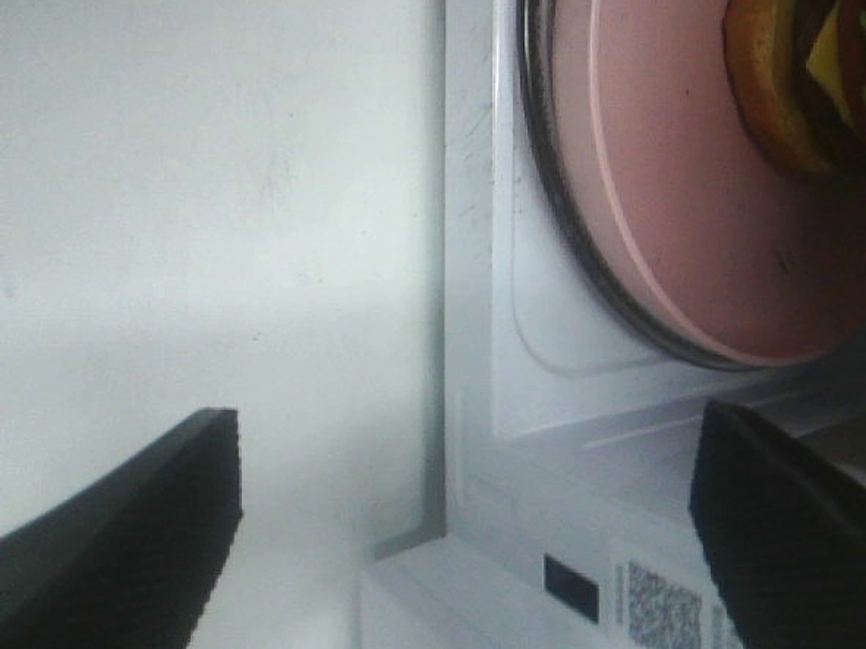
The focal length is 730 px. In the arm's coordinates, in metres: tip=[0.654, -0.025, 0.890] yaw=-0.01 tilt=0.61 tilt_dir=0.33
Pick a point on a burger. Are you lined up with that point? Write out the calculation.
Burger: pixel (828, 25)
Going straight down, the gripper lands at: (222, 304)
Gap right in the picture ≈ 0.189 m
Gap up in the picture ≈ 0.092 m
Picture right, in the arm's axes = (cos(yaw), sin(yaw)) = (cos(-0.01), sin(-0.01)) = (1.000, -0.010)
Picture up, in the arm's axes = (-sin(yaw), cos(yaw)) = (0.010, 1.000)
Move = gap right · picture right + gap up · picture up = 0.189 · (1.000, -0.010) + 0.092 · (0.010, 1.000) = (0.190, 0.090) m
New position = tip + move = (0.654, -0.025) + (0.190, 0.090) = (0.844, 0.065) m
Distance to move = √(0.190² + 0.090²) = 0.210 m
Lined up (within 0.02 m)? 0.210 ≥ 0.02, so no
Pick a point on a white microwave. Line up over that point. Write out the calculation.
White microwave: pixel (610, 457)
Going straight down, the gripper lands at: (222, 304)
Gap right in the picture ≈ 0.090 m
Gap up in the picture ≈ -0.042 m
Picture right, in the arm's axes = (cos(yaw), sin(yaw)) = (cos(-0.01), sin(-0.01)) = (1.000, -0.010)
Picture up, in the arm's axes = (-sin(yaw), cos(yaw)) = (0.010, 1.000)
Move = gap right · picture right + gap up · picture up = 0.090 · (1.000, -0.010) + (-0.042) · (0.010, 1.000) = (0.090, -0.043) m
New position = tip + move = (0.654, -0.025) + (0.090, -0.043) = (0.744, -0.068) m
Distance to move = √(0.090² + (-0.043)²) = 0.100 m
Lined up before moving (within 0.02 m)? 0.100 ≥ 0.02, so no
